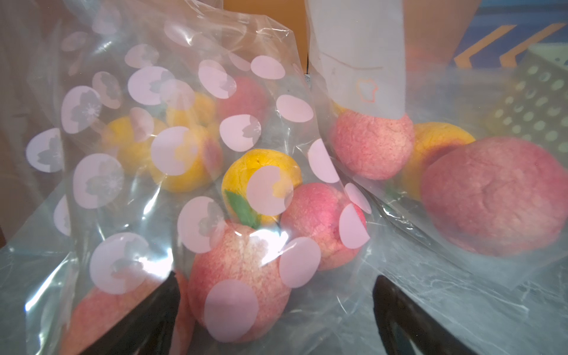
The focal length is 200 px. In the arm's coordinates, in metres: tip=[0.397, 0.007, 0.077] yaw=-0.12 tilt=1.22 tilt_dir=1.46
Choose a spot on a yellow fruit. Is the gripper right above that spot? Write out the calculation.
Yellow fruit: at (259, 158)
Going straight down, the gripper lands at: (278, 289)
Offset right in the picture: about -0.010 m
Offset up in the picture: about 0.057 m
Picture right, in the arm's axes = (cos(yaw), sin(yaw)) = (cos(-0.12), sin(-0.12)) = (0.993, -0.120)
Picture up, in the arm's axes = (-sin(yaw), cos(yaw)) = (0.120, 0.993)
Move = offset right * picture right + offset up * picture up = -0.010 * (0.993, -0.120) + 0.057 * (0.120, 0.993) = (-0.003, 0.058) m
New position = tip + move = (0.397, 0.007) + (-0.003, 0.058) = (0.394, 0.065) m
Distance to move = sqrt((-0.003)^2 + 0.058^2) = 0.058 m
Lined up (within 0.02 m)? 0.058 >= 0.02, so no
